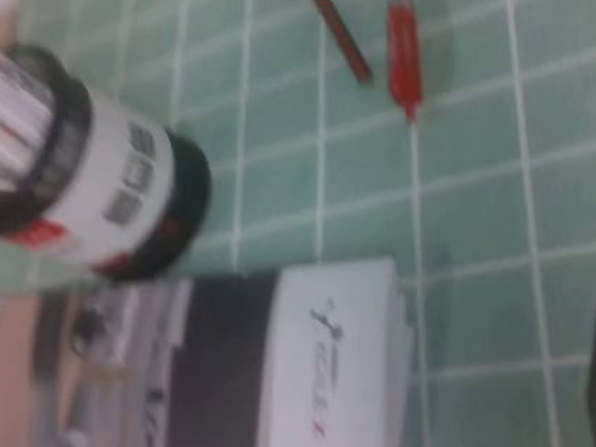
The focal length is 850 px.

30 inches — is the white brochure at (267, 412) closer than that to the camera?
yes
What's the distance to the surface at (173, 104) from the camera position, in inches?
I'd say 17.9 inches.
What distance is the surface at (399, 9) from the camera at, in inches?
Around 14.5 inches.
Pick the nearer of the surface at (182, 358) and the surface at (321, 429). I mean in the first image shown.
The surface at (321, 429), by the look of it.
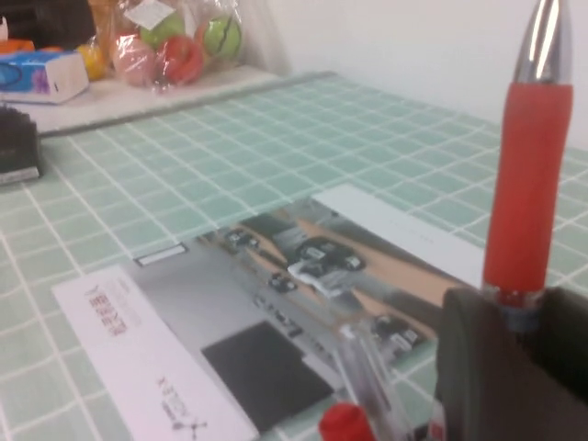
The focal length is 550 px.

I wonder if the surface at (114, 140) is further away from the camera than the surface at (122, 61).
no
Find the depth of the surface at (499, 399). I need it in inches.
Looks like 2.6 inches.
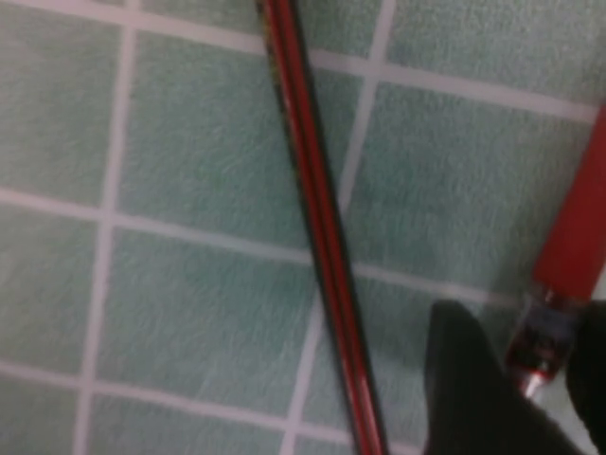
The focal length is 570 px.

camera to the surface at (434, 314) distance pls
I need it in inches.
It's 4.4 inches away.
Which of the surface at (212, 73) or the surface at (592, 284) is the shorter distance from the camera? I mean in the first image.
The surface at (592, 284), it seems.
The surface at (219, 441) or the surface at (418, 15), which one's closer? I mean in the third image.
The surface at (418, 15), by the look of it.
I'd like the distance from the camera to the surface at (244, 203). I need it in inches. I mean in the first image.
Roughly 15.7 inches from the viewpoint.
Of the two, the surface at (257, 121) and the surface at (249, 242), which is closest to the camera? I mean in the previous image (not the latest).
The surface at (249, 242) sits closer.
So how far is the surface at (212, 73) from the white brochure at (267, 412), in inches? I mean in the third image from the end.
Around 7.5 inches.
